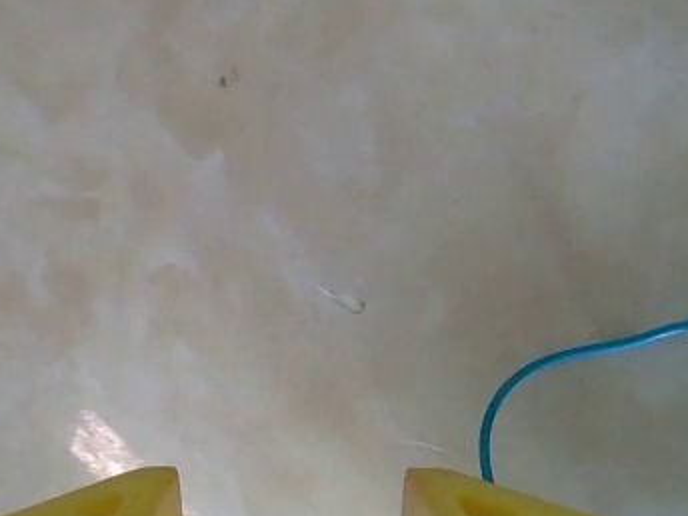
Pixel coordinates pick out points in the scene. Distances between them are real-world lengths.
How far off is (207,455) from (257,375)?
0.79 inches

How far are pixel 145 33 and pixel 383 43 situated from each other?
0.056 m

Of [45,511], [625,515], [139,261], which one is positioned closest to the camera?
[45,511]

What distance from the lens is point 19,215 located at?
18.1 cm

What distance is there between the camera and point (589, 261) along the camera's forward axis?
0.158 meters

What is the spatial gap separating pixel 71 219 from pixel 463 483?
123mm

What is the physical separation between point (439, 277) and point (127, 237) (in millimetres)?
70

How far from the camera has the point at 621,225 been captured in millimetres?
158

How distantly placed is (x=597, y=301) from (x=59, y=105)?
0.127 meters

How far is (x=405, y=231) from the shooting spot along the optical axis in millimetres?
165

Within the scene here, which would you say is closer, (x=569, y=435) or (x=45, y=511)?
(x=45, y=511)

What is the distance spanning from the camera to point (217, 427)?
16.8cm

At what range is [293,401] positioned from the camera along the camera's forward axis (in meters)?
0.166

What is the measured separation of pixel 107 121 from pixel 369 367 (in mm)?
82

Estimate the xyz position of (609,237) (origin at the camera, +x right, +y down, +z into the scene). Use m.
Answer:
(0.052, -0.004, 0.158)

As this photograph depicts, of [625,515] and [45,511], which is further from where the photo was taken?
[625,515]

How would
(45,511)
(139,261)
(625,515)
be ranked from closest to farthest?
(45,511) → (625,515) → (139,261)

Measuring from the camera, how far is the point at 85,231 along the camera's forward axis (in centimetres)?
17.7

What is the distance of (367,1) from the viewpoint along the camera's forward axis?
0.560 ft

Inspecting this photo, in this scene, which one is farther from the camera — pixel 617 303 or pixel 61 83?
pixel 61 83

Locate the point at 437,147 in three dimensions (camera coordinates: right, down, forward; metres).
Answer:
(0.019, -0.023, 0.165)

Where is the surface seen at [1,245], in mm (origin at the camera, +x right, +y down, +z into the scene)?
(-81, -3, 181)

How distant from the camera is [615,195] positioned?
158mm
